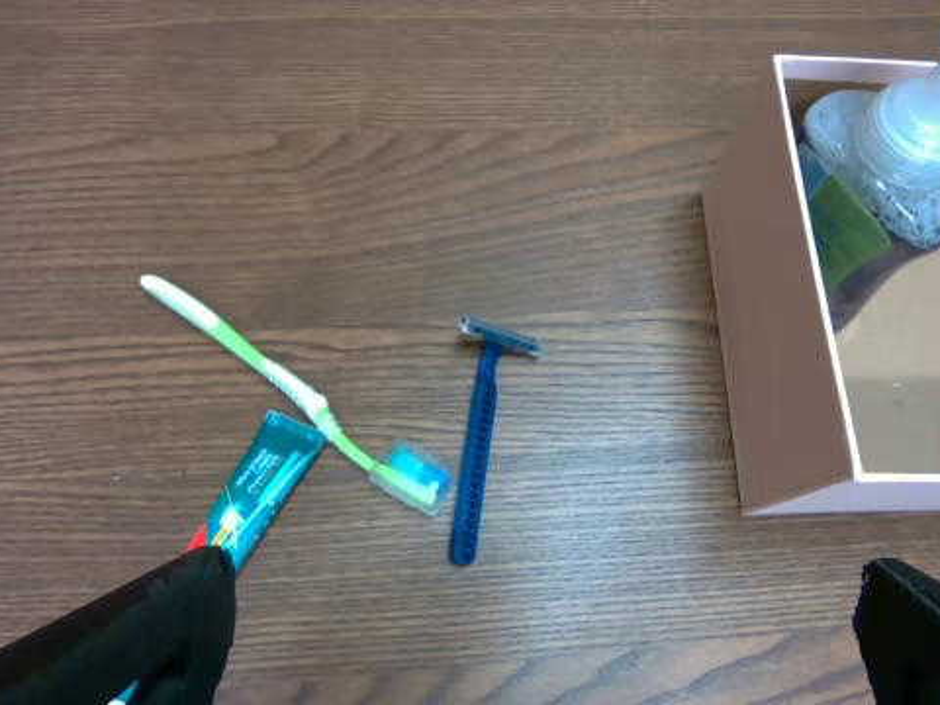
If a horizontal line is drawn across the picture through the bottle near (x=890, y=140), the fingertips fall below it.
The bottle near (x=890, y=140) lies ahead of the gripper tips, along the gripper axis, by 191 millimetres.
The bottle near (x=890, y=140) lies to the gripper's right.
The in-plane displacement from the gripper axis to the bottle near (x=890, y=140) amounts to 134 millimetres right and 39 millimetres up.
